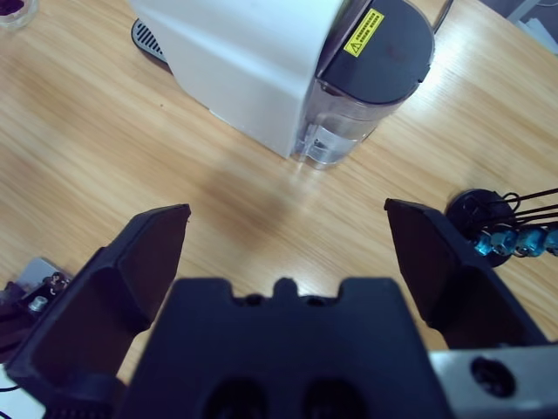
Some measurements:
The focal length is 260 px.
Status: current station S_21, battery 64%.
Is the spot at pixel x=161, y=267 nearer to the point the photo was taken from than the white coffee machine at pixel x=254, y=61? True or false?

True.

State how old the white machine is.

Can't tell from the photo.

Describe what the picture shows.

A dark two-fingered gripper reaches over a light wooden table, with a white and black coffee machine at the top and a dark stand holding shiny blue items on the right.

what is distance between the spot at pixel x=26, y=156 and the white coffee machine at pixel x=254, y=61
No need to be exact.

13 in.

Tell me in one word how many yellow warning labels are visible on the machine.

One

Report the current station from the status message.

The current station is S_21.

